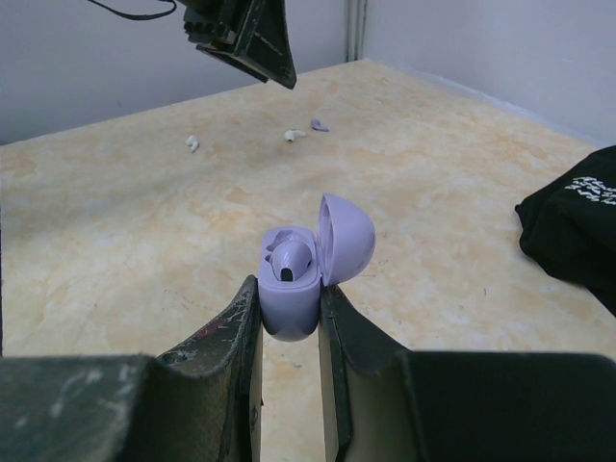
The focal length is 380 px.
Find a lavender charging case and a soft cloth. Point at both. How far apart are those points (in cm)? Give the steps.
Lavender charging case: pixel (298, 260), depth ≈ 12.0 cm
Soft cloth: pixel (568, 218), depth ≈ 31.1 cm
Offset in the image plane ≈ 22.1 cm
Depth offset = 31.1 - 12.0 = 19.1 cm
Straight-line distance = √(offset in the image plane² + depth offset²) = √(22.1² + 19.1²) = 29.2 cm
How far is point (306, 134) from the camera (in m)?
0.556
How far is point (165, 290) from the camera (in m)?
0.335
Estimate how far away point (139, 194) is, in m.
0.449
